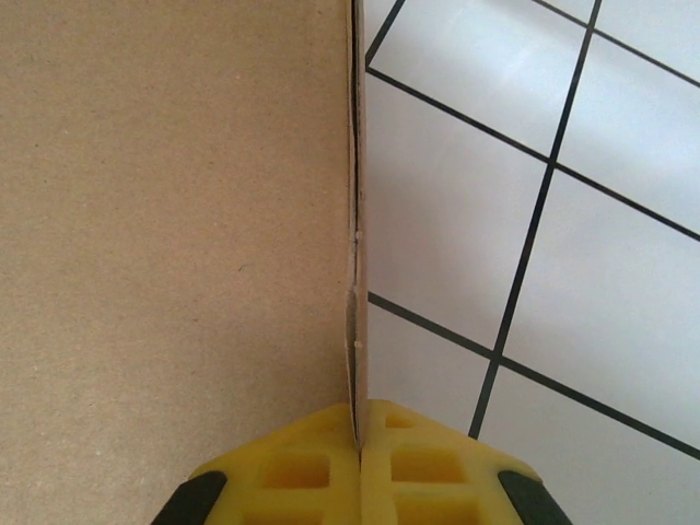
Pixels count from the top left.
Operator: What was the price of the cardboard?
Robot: The photo does not show what the cardboard cost, so its price cannot be determined.
Operator: How far from the camera would you say point [302, 278] is? A rough figure will do.
Robot: 5 in.
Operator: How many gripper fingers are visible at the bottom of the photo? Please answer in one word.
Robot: Two
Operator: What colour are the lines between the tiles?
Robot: The lines between the tiles are dark grey.
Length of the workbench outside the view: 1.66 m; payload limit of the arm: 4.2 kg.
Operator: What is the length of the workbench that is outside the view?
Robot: The workbench outside the view is 1.66 m long.
Operator: Say the depth of point [580, 226]. A rough figure will do.
Robot: 8 in.
